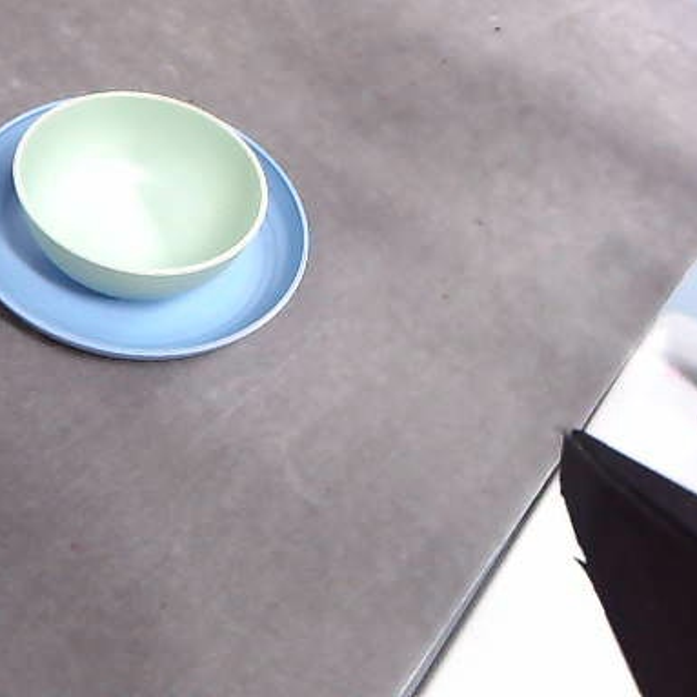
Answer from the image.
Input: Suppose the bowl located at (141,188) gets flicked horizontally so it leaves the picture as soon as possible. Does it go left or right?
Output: left
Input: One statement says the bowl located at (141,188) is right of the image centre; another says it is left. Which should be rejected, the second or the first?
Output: the first
